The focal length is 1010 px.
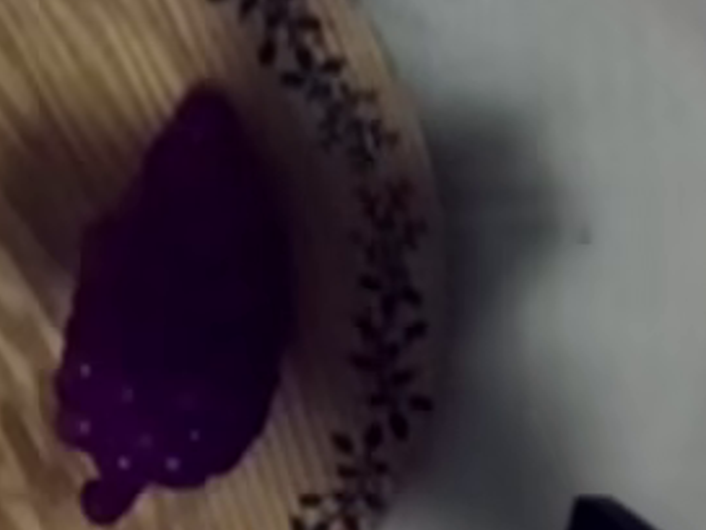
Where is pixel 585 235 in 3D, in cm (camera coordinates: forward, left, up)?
(29.2, -6.8, 0.9)

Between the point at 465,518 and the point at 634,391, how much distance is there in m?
0.067

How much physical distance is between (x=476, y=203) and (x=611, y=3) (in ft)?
0.232

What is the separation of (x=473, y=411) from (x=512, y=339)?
0.026 meters

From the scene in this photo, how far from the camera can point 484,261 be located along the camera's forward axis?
29.6cm

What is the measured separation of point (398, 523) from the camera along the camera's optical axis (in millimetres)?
315

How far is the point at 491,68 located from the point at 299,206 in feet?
0.222

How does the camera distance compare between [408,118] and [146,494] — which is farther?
[146,494]

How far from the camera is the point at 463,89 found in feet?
0.937

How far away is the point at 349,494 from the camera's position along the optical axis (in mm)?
304

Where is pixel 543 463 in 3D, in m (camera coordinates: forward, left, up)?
(0.308, -0.060, -0.061)

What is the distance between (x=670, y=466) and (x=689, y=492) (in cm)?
1.2

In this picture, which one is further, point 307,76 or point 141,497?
point 141,497

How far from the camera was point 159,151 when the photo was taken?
0.262 m

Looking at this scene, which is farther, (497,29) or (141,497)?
(141,497)

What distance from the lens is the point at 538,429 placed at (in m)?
0.305

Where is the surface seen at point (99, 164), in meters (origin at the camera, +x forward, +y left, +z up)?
(0.296, 0.076, 0.030)

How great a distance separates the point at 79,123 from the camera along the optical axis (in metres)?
0.294

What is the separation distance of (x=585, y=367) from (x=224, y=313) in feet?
0.367

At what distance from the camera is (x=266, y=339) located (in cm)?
27.9

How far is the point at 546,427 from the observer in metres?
0.305
